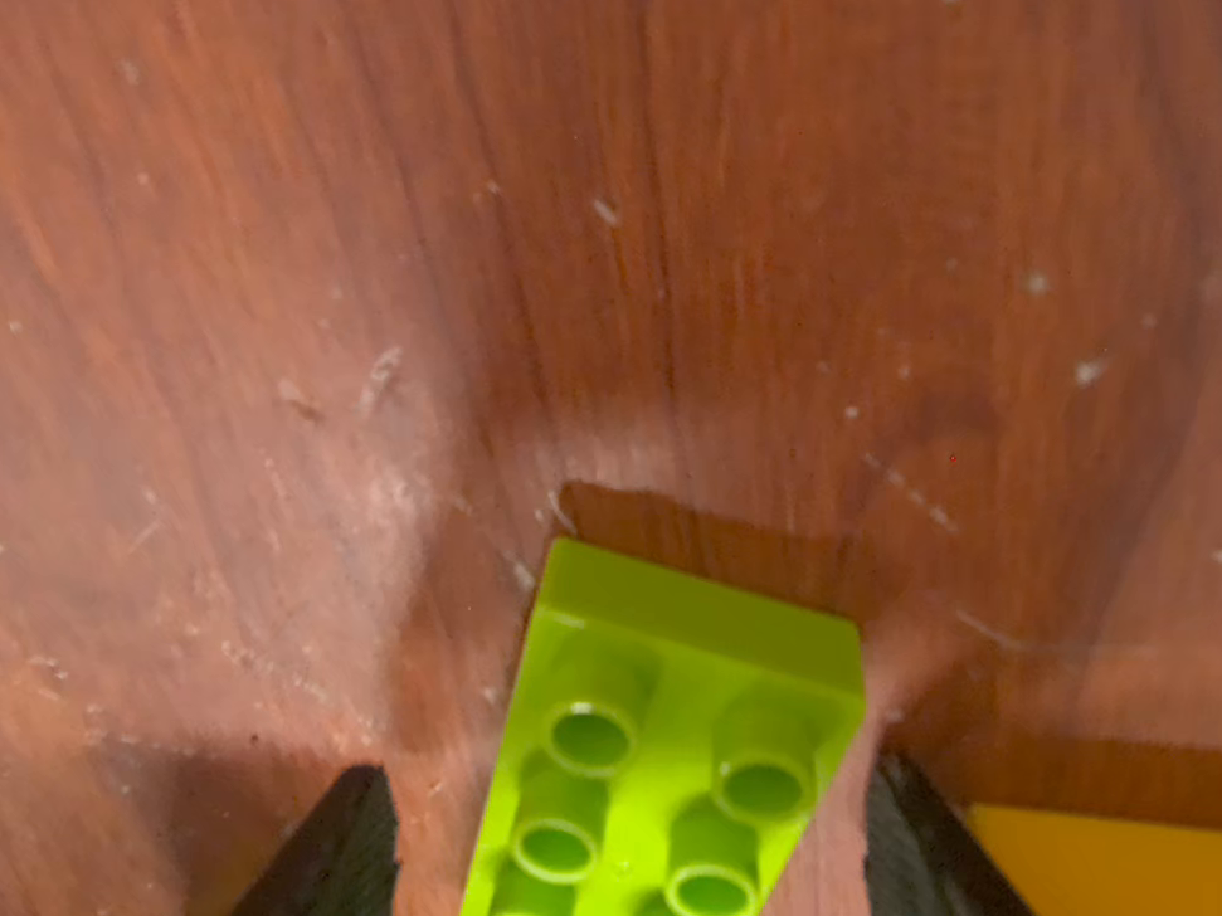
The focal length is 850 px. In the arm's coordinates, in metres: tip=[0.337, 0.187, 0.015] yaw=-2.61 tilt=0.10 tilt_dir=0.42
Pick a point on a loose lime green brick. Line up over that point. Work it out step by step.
Loose lime green brick: at (668, 810)
Going straight down, the gripper lands at: (646, 819)
Gap right in the picture ≈ 0.003 m
Gap up in the picture ≈ 0.012 m
Picture right, in the arm's axes = (cos(yaw), sin(yaw)) = (cos(-2.61), sin(-2.61)) = (-0.862, -0.507)
Picture up, in the arm's axes = (-sin(yaw), cos(yaw)) = (0.507, -0.862)
Move = gap right × picture right + gap up × picture up = 0.003 × (-0.862, -0.507) + 0.012 × (0.507, -0.862) = (0.003, -0.012) m
New position = tip + move = (0.337, 0.187) + (0.003, -0.012) = (0.340, 0.175) m
Distance to move = √(0.003² + (-0.012)²) = 0.012 m
Lined up already (within 0.02 m)? 0.012 < 0.02, so yes
